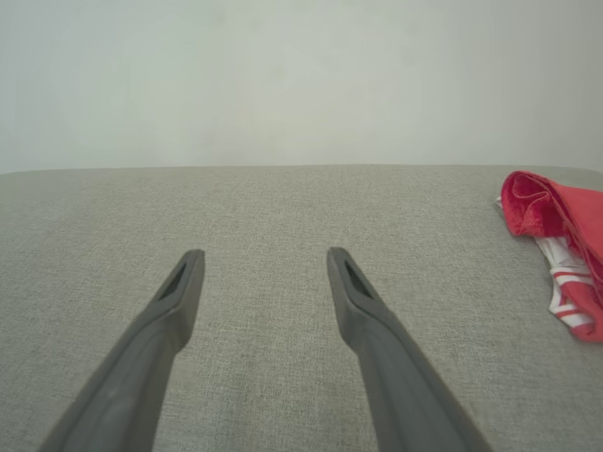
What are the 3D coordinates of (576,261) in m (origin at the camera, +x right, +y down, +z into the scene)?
(0.195, 0.025, 0.225)

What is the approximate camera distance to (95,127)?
24.50 inches

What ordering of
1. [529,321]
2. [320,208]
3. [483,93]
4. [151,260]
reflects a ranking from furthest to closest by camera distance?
[483,93]
[320,208]
[151,260]
[529,321]

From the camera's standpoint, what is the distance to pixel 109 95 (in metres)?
0.59

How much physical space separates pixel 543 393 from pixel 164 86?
0.67 m

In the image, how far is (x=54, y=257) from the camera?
26.2 cm

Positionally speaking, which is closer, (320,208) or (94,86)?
(320,208)

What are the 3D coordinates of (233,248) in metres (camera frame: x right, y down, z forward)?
(-0.060, 0.019, 0.265)

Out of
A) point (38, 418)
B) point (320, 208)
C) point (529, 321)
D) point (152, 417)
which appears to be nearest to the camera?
point (152, 417)

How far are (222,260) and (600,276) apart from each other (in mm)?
259

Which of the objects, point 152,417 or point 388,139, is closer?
point 152,417

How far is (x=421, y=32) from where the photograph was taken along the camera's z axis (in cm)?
50.6

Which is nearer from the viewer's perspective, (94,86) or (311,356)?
(311,356)

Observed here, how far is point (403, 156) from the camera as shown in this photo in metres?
0.60

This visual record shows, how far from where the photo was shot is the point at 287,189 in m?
0.36

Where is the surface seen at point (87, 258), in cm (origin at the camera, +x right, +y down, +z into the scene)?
(-19.2, 2.8, 25.9)

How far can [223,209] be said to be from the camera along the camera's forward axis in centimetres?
32.3

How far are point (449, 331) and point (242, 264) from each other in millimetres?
154

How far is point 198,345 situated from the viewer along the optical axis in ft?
0.61

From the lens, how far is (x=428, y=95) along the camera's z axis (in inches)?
21.50

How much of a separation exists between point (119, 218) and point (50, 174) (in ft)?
0.90

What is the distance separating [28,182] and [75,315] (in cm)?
36.7

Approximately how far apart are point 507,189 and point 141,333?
0.33m
